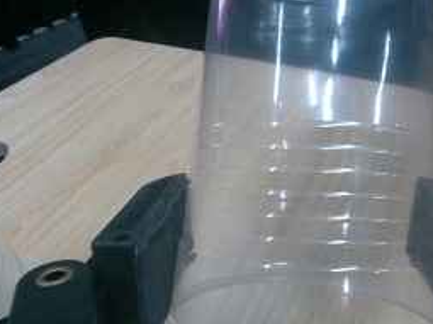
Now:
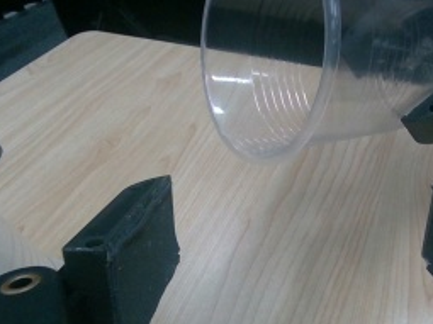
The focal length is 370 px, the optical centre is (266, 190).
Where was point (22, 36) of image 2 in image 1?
[49, 50]
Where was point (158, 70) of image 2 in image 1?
[173, 75]
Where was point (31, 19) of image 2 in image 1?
[59, 35]
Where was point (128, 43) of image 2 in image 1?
[144, 48]
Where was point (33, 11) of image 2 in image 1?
[61, 27]
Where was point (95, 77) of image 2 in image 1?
[109, 80]
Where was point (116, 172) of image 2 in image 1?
[121, 174]
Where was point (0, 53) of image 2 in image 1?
[27, 66]
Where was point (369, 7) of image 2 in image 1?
moved
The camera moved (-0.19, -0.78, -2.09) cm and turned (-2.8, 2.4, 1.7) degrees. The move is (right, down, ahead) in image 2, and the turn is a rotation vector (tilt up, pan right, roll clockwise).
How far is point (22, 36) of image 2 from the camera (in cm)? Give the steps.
Match in image 1: (49, 50)
Lens distortion: small
Without the rotation = (49, 50) rotated by (2.8, -2.4, -1.7) degrees = (18, 32)
Disparity in x = 18 - 22 = -4 px, too small to triangulate
Estimated depth ~ 189.3 cm
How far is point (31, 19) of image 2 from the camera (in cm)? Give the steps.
Match in image 1: (59, 35)
Lens distortion: small
Without the rotation = (59, 35) rotated by (2.8, -2.4, -1.7) degrees = (28, 16)
Disparity in x = 28 - 31 = -3 px, too small to triangulate
Estimated depth ~ 203.4 cm
